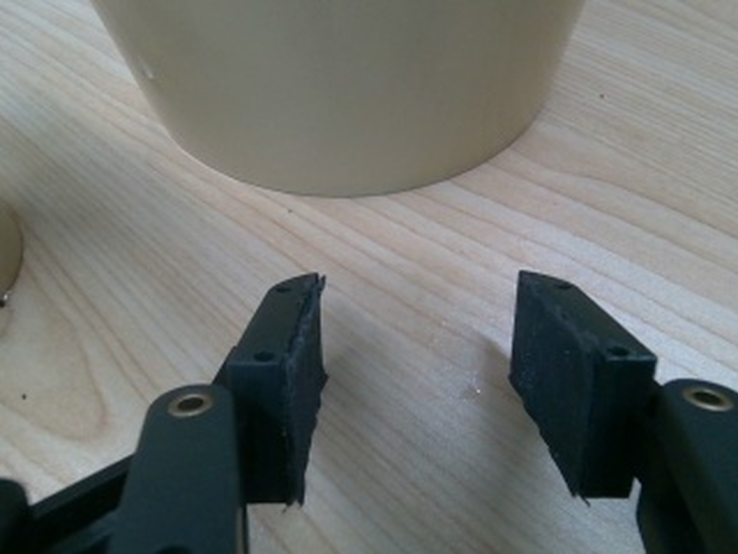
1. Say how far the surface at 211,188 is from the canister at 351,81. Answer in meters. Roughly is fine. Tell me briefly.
About 0.06 m.
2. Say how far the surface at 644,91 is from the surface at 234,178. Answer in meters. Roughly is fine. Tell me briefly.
About 0.13 m.
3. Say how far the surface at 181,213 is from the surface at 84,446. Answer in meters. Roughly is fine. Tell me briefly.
About 0.06 m.
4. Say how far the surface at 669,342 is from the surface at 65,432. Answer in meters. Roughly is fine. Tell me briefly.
About 0.13 m.
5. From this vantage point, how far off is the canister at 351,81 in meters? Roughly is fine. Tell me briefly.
0.11 m or so.
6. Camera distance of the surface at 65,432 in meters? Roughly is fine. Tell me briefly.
Close to 0.10 m.
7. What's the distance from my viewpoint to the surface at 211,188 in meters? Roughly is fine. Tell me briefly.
The depth is 0.14 m.
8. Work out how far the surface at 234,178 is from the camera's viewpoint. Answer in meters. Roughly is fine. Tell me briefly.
0.14 m from the camera.
